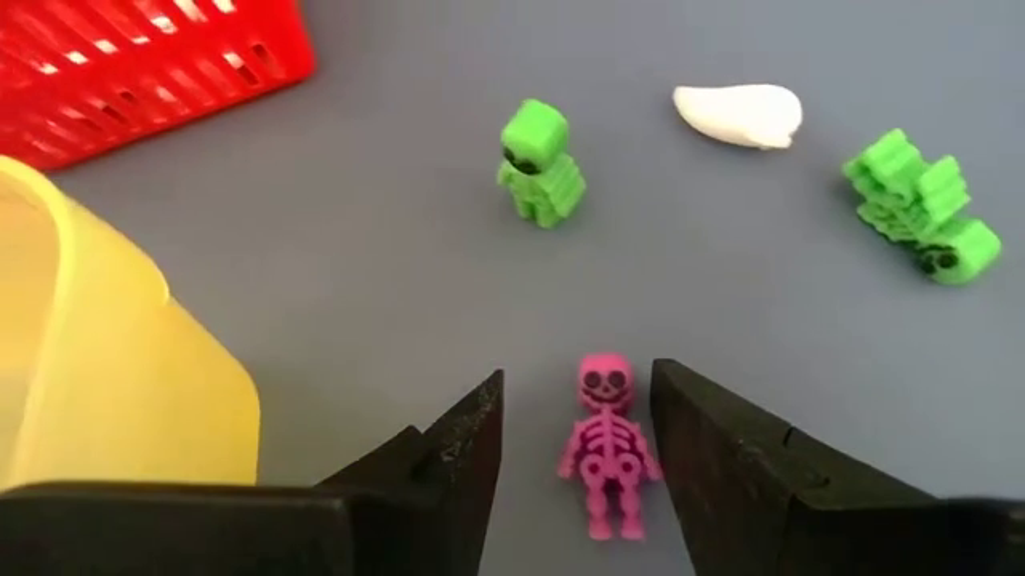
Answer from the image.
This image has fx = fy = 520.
If someone looks at a mirrored copy of this photo, which side, right or left, should they search for the white ghost?
Left.
If the robot shifts sideways to the camera's left, does it go away from or toward the white ghost?
Away from.
